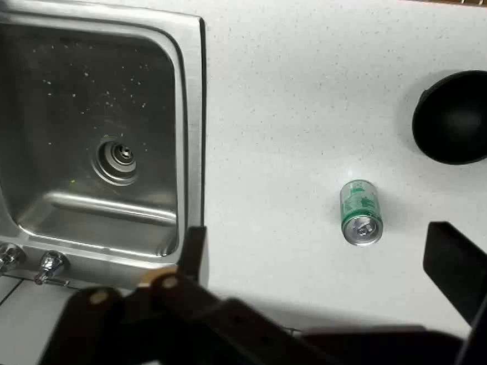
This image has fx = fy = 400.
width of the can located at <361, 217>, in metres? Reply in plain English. To grasp the can located at <361, 217>, the gripper must open about 0.053 metres.
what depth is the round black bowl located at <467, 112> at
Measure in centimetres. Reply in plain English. The camera is separated from the round black bowl located at <467, 112> by 54.3 centimetres.
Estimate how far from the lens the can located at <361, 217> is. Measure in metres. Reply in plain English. In this image, the depth of the can located at <361, 217> is roughly 0.560 metres.
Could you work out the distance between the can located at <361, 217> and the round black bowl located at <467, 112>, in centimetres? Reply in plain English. The distance from the can located at <361, 217> to the round black bowl located at <467, 112> is 19.8 centimetres.
